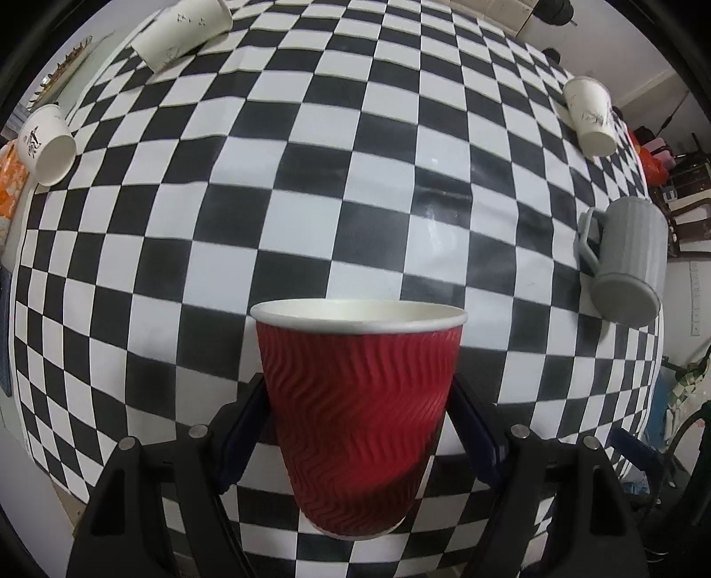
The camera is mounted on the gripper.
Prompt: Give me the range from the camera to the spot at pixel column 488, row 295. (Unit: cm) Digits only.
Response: 16.9

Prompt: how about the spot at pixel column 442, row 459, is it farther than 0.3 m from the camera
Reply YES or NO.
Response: NO.

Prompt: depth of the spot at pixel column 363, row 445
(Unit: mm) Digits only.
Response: 76

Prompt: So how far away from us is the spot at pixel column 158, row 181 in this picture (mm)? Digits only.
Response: 139

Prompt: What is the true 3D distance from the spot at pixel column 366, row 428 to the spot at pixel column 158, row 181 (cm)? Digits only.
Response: 19.7

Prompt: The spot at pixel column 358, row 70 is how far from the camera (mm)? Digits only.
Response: 164

